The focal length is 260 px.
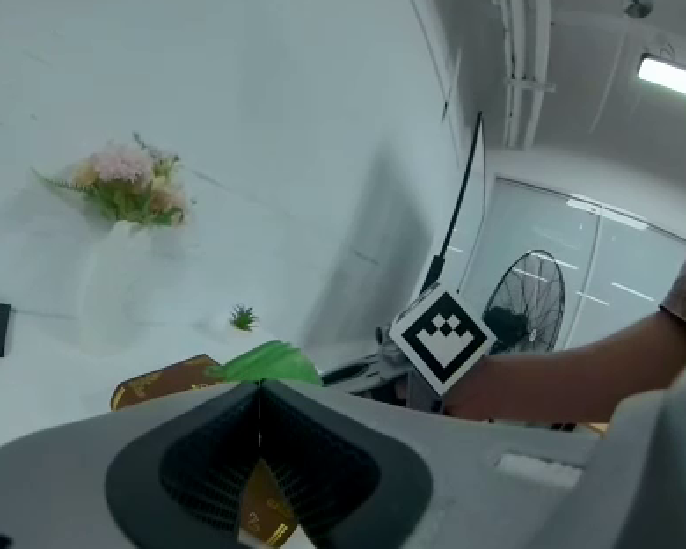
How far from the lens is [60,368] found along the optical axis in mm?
205

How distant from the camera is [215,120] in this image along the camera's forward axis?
0.40 metres

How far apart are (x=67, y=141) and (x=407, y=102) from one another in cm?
124.7

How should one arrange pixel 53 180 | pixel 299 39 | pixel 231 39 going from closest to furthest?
1. pixel 53 180
2. pixel 231 39
3. pixel 299 39

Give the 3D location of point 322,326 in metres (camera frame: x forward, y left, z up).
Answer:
(1.069, 0.076, -0.208)

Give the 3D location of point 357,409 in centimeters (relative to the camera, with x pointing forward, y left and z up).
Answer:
(9.1, -0.7, -4.6)

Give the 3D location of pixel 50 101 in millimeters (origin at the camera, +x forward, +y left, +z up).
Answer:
(162, 367, 227)

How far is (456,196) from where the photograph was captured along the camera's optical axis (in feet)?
8.85

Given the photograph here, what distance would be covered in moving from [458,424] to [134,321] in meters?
0.53

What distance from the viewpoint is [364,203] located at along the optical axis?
100.8cm

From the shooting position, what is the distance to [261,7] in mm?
370

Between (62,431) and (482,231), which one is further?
(482,231)

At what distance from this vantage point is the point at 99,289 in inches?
9.78

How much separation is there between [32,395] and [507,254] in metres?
3.40

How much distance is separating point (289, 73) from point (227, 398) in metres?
0.65

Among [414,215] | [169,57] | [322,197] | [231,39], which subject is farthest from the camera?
[414,215]

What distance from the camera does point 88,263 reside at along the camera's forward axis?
11.44 inches

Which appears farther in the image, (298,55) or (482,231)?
(482,231)

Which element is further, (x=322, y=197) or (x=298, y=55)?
(x=322, y=197)

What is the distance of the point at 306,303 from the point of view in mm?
900

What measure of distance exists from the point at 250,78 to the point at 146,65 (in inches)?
8.45

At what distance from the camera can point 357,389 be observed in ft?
0.75

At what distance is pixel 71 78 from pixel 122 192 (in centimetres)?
19.8
